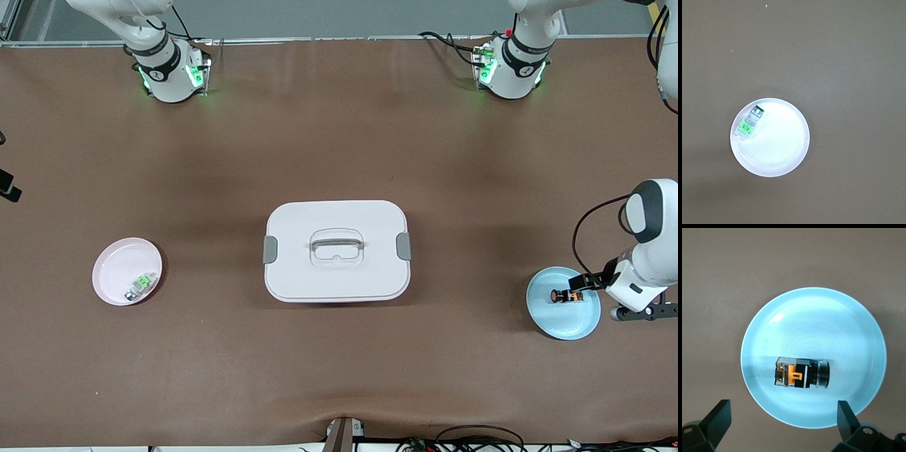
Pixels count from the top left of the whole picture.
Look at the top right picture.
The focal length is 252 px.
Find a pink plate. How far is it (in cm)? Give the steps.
Position in the image: (775, 153)
Endpoints: (730, 137), (810, 137)
Span in the image = 810 - 730 = 80 px
Real span: about 18.7 cm
Depth = focal length * real span / span in the image = 252 * 18.7 / 80 = 58.9 cm
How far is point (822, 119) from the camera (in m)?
0.59
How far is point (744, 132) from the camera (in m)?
0.58
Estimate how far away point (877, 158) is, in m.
0.60
